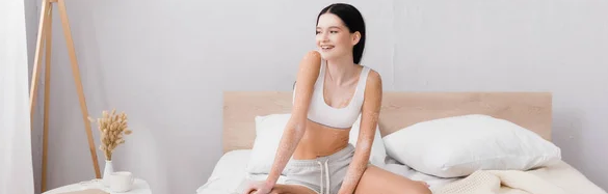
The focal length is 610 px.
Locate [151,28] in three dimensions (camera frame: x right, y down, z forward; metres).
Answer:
(-0.70, -0.31, 2.78)

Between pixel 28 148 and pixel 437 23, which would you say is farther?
pixel 437 23

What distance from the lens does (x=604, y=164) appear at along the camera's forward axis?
9.20 ft

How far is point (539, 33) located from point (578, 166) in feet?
2.12

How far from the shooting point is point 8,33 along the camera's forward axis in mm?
2132

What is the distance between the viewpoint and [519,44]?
2.76 meters

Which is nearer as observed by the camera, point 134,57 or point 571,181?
point 571,181

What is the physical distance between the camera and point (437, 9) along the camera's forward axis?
275 centimetres

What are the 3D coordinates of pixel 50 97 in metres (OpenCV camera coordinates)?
(-1.18, 0.00, 2.82)

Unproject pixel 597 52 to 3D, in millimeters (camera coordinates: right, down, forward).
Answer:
(1327, -202, 2744)

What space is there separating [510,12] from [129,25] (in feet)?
5.71

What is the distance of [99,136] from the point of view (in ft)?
9.33

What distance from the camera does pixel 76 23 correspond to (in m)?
2.77

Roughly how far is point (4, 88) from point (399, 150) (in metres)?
1.45

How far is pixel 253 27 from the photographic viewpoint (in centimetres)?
278

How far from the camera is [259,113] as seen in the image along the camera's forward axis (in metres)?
2.70

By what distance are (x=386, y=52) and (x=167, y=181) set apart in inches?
46.9

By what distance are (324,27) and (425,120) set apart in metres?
1.11

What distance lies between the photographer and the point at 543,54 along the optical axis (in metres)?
2.76

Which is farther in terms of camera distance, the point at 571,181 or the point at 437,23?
the point at 437,23

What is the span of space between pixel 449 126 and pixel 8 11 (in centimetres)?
169
